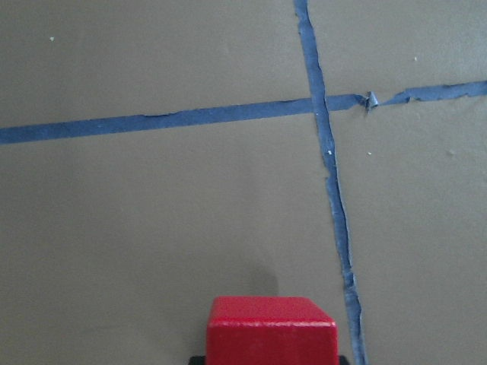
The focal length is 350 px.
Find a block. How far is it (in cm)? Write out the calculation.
Position in the image: (251, 330)
Endpoints: (207, 330), (336, 330)
Apparent size = 336 - 207 = 129 px
Real size: about 5.1 cm
Depth = focal length * real size / apparent size = 350 * 5.1 / 129 = 13.8 cm
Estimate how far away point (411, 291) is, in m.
0.21
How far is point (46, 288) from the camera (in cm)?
19.3
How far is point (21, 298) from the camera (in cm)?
19.1
